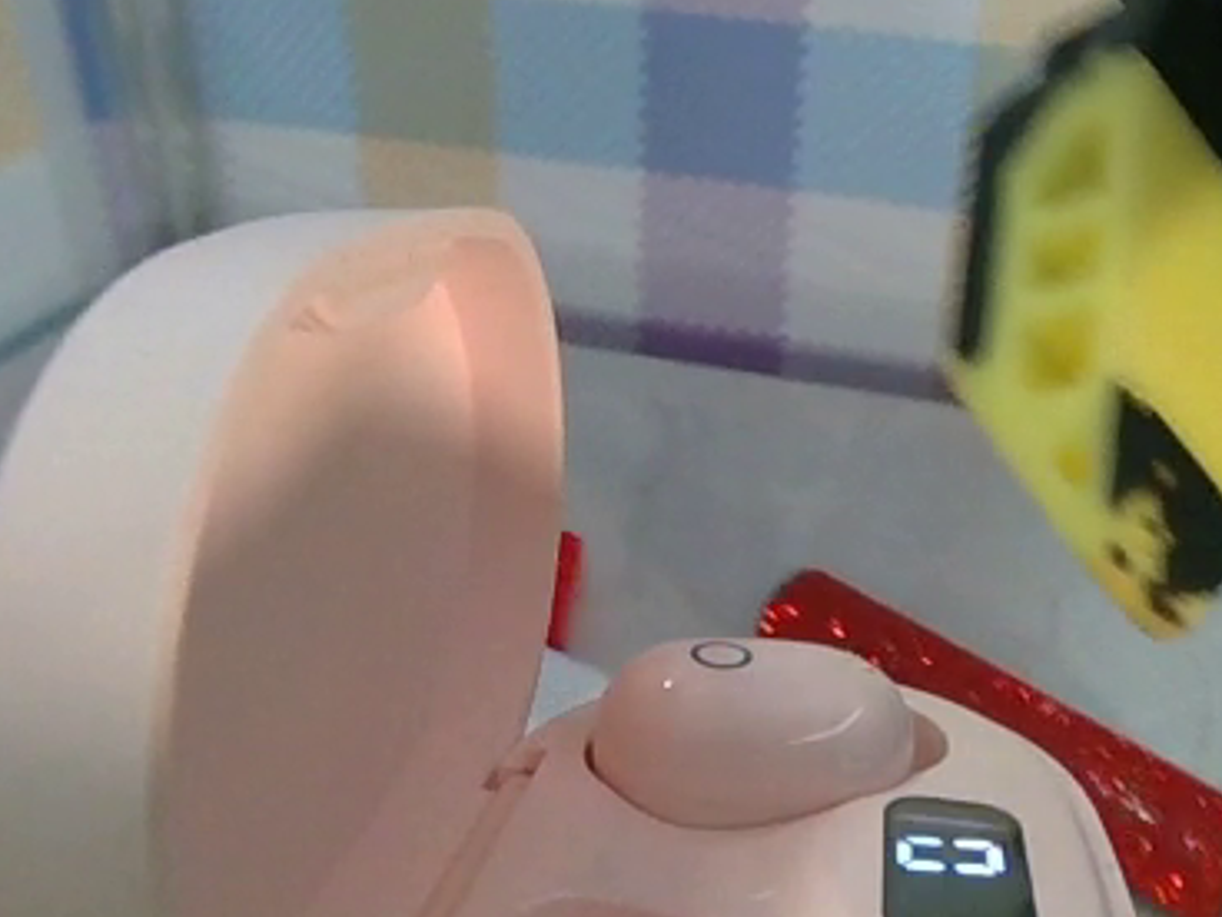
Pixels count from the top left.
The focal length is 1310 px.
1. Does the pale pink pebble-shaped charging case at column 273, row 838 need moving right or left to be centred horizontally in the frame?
right
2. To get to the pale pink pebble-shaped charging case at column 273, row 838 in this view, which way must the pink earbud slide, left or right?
left
